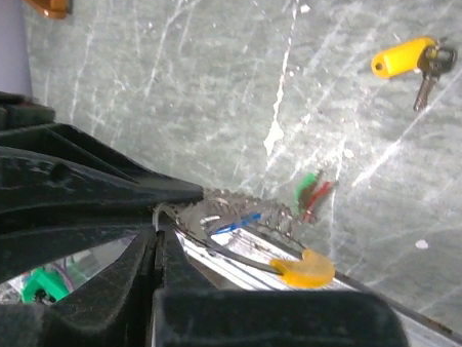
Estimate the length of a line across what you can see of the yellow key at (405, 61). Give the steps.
Physical size ≈ 2.4 cm
Opposite edges: (400, 44), (409, 71)
Size in pixels = √((409 − 400)² + (71 − 44)²) = 28 px
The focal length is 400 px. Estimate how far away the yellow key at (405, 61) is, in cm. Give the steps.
Distance = focal length × physical size / size in pixels = 400 × 2.4 / 28 = 34.3 cm
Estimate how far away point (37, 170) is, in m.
0.134
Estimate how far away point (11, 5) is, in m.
0.711
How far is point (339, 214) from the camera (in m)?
0.420
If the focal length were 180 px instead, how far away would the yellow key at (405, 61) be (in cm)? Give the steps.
Distance = focal length × physical size / size in pixels = 180 × 2.4 / 28 = 15.4 cm
